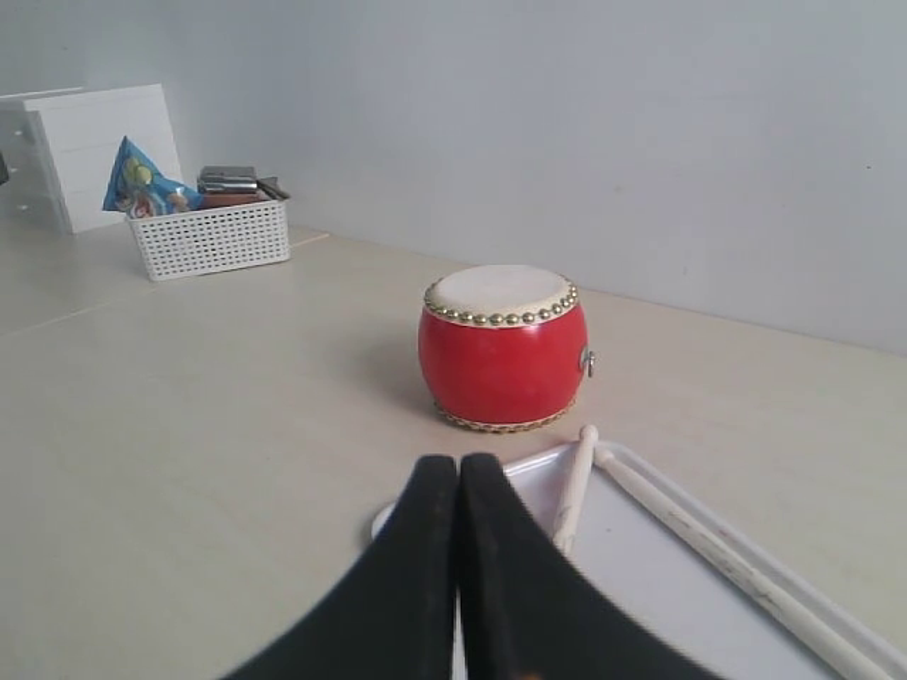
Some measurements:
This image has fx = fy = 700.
### Planning a pinch grasp on the drum: how wide is it? Reply in plain English.
For the drum, the width is 13.3 centimetres.

### How far off is the tray at (634, 560) from the drum at (505, 357)? Reply in plain English.
The drum at (505, 357) and the tray at (634, 560) are 16.8 centimetres apart.

